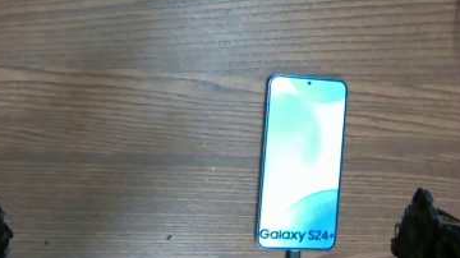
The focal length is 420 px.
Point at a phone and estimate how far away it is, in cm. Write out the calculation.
Position in the image: (306, 100)
Endpoints: (296, 249), (308, 77)
Span in the image = sqrt((308 - 296)^2 + (249 - 77)^2) = 172 px
True span ≈ 15.7 cm
Depth = focal length * true span / span in the image = 420 * 15.7 / 172 = 38.3 cm
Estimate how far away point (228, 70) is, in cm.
37.6
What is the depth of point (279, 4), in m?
0.383
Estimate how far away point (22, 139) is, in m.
0.350
